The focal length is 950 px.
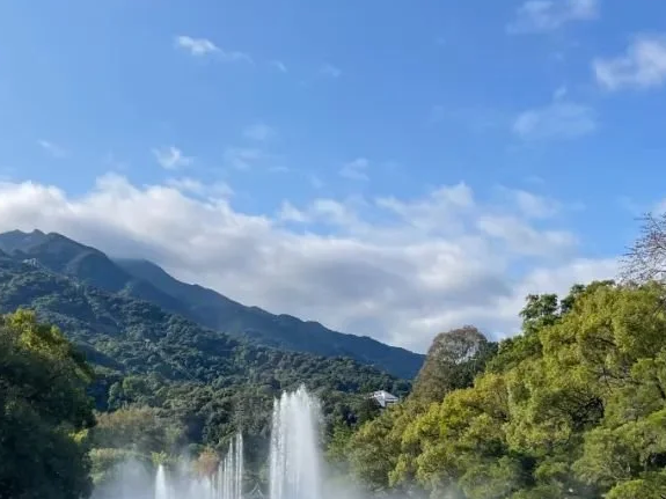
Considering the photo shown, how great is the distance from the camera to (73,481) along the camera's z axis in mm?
42889

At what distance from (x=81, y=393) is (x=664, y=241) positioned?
30227mm

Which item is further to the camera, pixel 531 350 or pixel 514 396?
pixel 531 350

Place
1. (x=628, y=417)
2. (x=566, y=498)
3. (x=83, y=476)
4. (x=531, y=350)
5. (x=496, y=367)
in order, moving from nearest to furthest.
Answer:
(x=628, y=417), (x=566, y=498), (x=83, y=476), (x=531, y=350), (x=496, y=367)

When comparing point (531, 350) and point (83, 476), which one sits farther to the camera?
point (531, 350)

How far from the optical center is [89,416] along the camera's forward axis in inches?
2250

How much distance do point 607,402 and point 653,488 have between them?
8270 mm

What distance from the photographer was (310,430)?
63.9 metres

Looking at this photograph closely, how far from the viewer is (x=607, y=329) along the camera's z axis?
128ft

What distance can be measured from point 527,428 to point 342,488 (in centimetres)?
3611

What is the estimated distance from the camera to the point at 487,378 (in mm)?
61185

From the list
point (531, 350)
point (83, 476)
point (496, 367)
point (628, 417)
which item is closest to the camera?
point (628, 417)

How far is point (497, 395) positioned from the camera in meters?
57.5

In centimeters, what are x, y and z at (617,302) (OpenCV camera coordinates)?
(1091, 212, 3781)

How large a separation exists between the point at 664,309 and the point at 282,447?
32.9m

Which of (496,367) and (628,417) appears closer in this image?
(628,417)

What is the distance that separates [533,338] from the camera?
2328 inches

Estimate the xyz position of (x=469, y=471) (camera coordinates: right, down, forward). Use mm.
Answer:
(6958, 11382, 48742)

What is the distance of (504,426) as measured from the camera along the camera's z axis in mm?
49028

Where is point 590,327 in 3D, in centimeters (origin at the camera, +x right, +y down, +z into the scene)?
(1016, 314, 3883)

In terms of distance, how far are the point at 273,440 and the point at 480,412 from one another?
51.9 feet

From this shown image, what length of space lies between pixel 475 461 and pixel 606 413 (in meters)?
14.7

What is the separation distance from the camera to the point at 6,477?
3793cm
